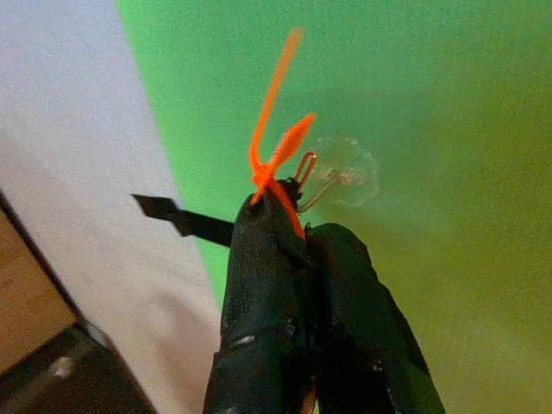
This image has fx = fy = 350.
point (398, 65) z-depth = 8.8 centimeters
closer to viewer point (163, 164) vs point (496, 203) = point (496, 203)
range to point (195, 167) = 16.7 centimeters
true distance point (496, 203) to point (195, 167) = 12.4 centimeters
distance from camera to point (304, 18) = 9.6 centimeters
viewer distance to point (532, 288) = 10.0 centimeters
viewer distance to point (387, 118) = 9.7 centimeters
